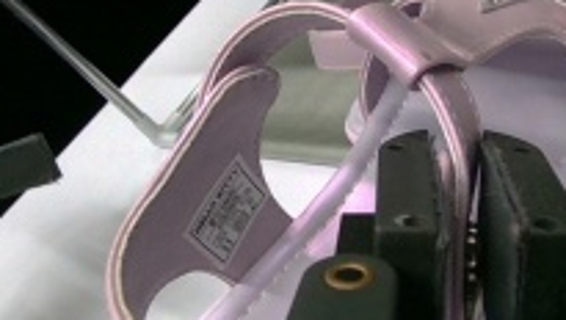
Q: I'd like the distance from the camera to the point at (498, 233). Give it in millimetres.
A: I'd estimate 79 mm.
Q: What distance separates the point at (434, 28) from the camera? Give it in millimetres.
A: Its depth is about 137 mm.
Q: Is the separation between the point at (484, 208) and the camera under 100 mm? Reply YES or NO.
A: YES.
